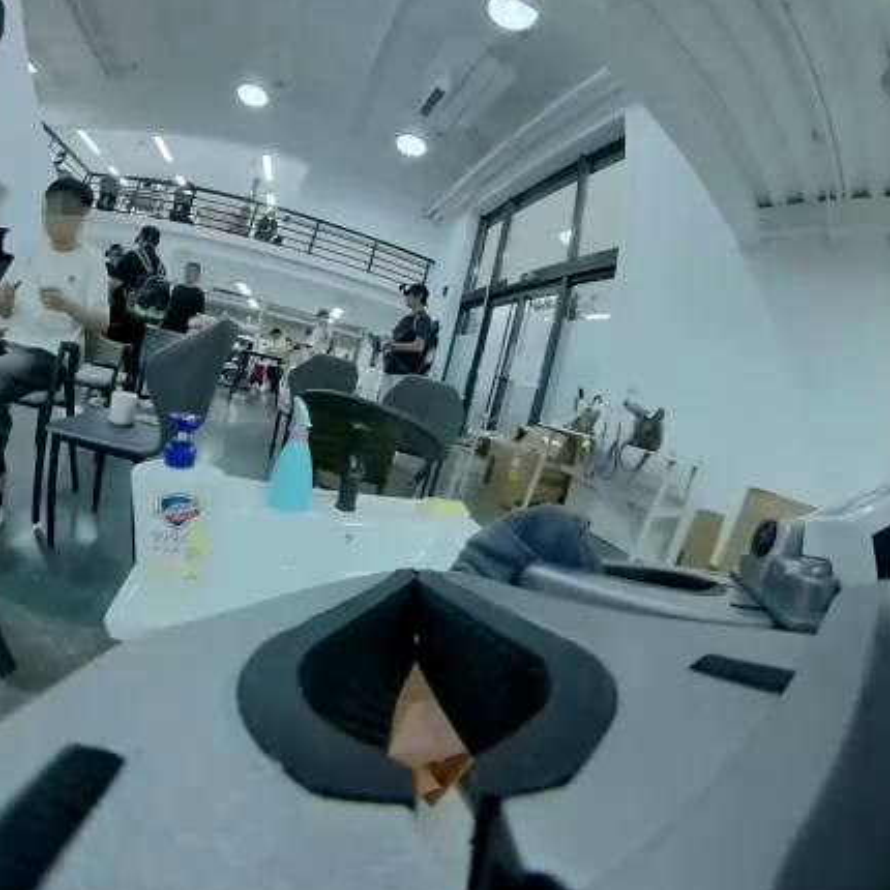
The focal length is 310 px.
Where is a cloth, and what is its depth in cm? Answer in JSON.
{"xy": [526, 545], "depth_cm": 14.0}
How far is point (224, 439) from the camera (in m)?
2.348
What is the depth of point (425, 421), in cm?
160.9
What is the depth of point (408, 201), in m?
5.589
